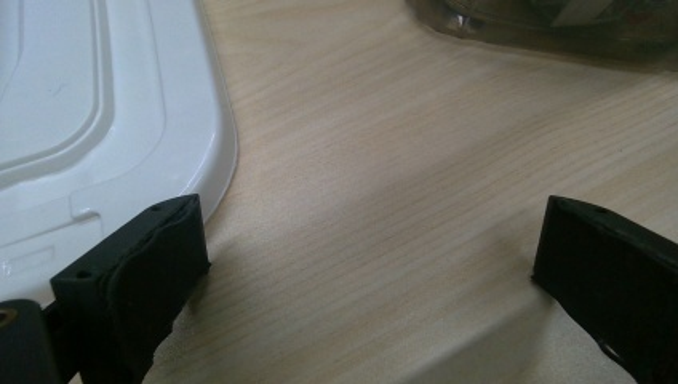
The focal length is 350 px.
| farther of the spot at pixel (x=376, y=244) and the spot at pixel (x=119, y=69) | spot at pixel (x=119, y=69) |
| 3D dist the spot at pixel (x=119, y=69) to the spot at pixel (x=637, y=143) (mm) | 179 |
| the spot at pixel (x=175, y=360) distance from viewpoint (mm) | 87 |
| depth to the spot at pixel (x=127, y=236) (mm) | 67 |
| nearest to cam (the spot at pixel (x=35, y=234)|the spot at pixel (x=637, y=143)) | spot at pixel (x=35, y=234) |
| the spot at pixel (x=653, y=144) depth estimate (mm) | 114 |
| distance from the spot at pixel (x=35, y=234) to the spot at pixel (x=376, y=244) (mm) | 93 |
